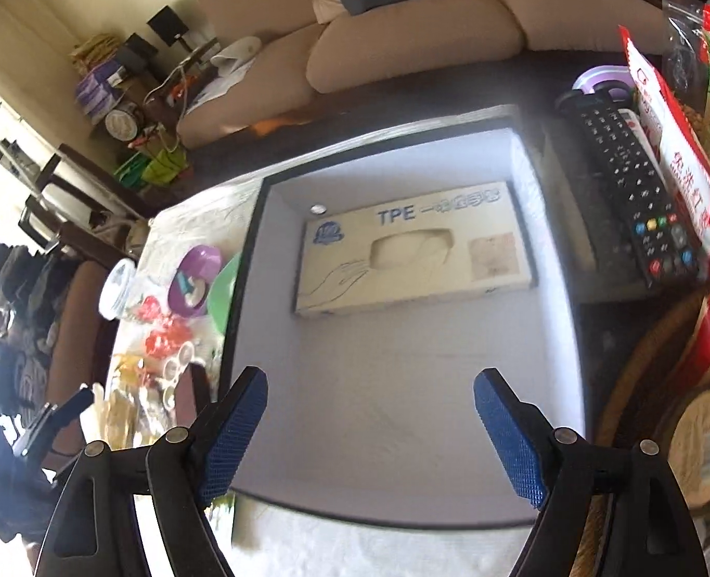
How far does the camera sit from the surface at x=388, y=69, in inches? 28.9
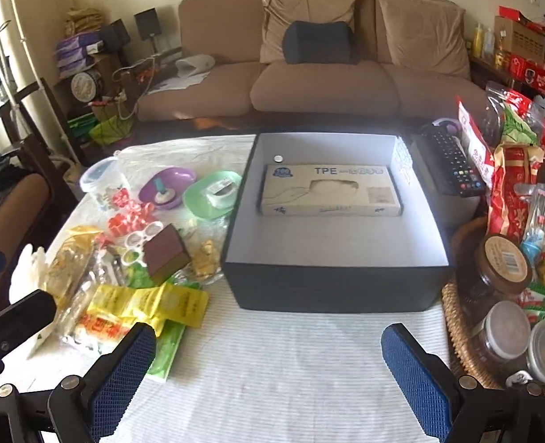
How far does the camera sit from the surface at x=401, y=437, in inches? 9.0
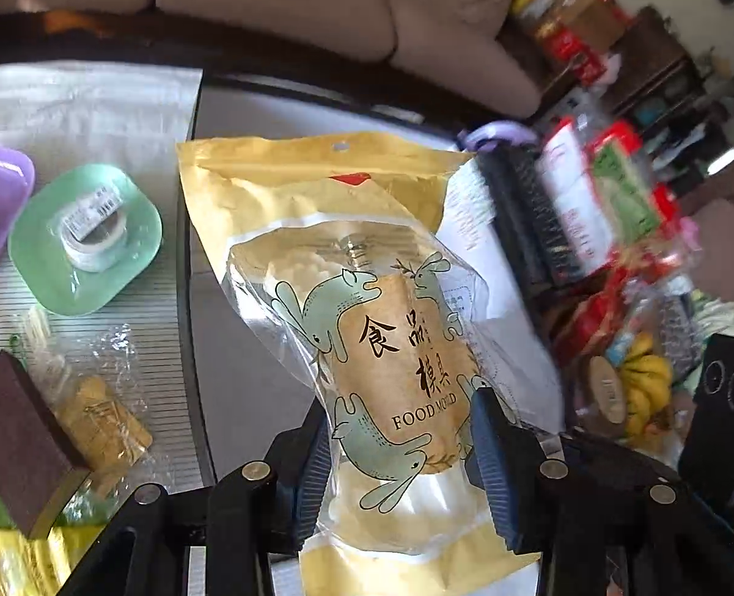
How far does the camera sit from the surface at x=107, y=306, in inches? 9.7
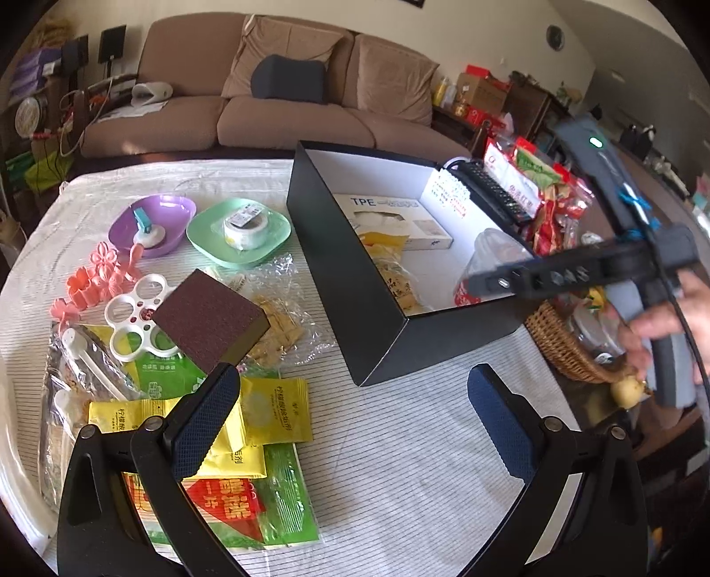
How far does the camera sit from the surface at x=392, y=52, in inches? 44.3
